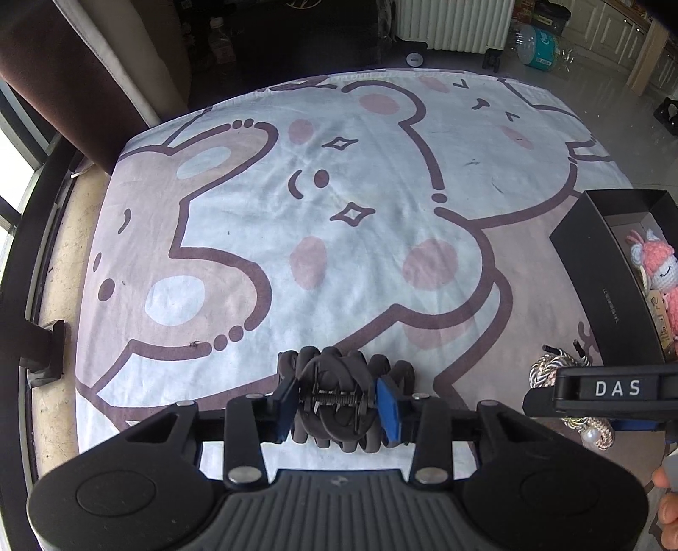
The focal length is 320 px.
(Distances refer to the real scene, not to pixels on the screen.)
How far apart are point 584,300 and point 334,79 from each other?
0.39 metres

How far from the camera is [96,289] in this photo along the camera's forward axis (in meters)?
0.26

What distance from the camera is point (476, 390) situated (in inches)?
7.89

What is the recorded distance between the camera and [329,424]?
0.15 meters

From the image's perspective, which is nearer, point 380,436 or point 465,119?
point 380,436

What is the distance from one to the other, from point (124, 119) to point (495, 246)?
48.4 centimetres

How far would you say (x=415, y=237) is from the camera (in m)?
0.25

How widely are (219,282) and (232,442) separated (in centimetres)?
19.3

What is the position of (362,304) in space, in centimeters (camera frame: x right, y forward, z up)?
(1.8, 22.8, 0.4)

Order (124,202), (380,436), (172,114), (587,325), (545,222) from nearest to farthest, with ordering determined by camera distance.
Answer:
(380,436)
(587,325)
(545,222)
(124,202)
(172,114)

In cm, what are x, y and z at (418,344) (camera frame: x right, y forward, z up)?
(5.6, 21.5, -2.4)

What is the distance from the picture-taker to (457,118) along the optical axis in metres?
0.31

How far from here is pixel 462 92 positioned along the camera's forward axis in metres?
0.33

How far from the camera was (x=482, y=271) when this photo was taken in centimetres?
23.3

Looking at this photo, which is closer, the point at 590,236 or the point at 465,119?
the point at 590,236

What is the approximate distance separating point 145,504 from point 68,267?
485mm

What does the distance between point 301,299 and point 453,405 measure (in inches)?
5.18

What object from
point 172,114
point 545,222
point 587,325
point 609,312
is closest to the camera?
point 609,312

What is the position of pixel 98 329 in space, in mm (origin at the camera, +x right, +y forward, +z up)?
(-231, 242, -19)

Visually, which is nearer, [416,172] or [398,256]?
[398,256]

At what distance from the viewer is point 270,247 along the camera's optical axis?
0.823ft

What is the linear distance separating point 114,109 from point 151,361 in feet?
1.14

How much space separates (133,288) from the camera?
0.824 feet
